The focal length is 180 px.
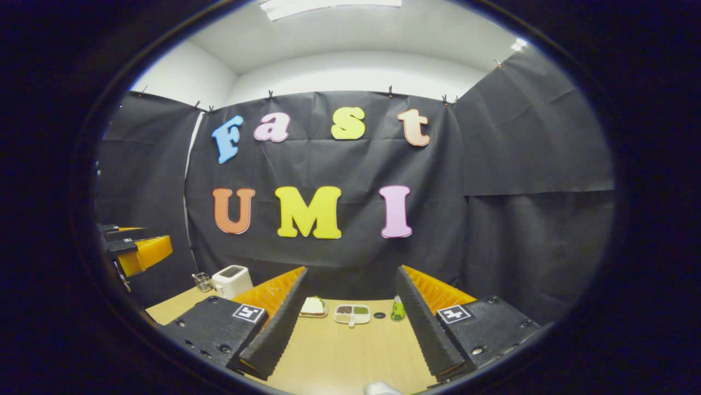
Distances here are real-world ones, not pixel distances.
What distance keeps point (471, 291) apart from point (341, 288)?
78.0 centimetres

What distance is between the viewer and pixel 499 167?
1.998ft

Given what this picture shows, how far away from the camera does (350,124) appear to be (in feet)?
3.081

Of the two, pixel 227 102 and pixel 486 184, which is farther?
pixel 227 102

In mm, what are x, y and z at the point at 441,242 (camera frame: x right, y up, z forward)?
(522, -269, 912)

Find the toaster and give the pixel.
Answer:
[232,280]

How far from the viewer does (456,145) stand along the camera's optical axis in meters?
0.922

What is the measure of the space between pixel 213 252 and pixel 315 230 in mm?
699

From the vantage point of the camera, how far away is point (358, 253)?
91.5cm

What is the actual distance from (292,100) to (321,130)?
36.6 cm

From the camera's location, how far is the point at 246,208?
871mm

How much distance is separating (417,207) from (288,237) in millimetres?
740

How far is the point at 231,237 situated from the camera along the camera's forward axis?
0.824m

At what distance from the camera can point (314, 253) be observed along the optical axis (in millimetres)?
916

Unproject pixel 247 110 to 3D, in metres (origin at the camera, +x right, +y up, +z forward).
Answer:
(-0.723, 0.717, 0.902)

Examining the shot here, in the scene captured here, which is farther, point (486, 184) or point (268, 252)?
point (268, 252)

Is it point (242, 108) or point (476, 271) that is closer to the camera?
point (476, 271)

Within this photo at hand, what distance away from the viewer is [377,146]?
3.056 ft
